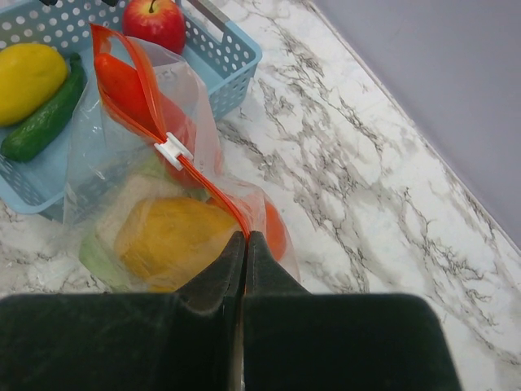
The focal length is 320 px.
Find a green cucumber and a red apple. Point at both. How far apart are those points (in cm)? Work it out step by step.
Green cucumber: at (35, 133), depth: about 34.9 cm
Red apple: at (152, 20), depth: about 38.0 cm
Difference in the image plane: about 18.5 cm
Depth difference = 38.0 - 34.9 = 3.1 cm
Distance = sqrt(difference in the image plane^2 + depth difference^2) = sqrt(18.5^2 + 3.1^2) = 18.8 cm
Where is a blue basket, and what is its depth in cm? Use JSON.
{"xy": [225, 63], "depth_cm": 41.7}
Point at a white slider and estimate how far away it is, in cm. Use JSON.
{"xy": [172, 148], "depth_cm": 14.4}
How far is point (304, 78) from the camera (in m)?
0.478
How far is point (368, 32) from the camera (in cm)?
48.8
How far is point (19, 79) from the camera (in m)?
0.335
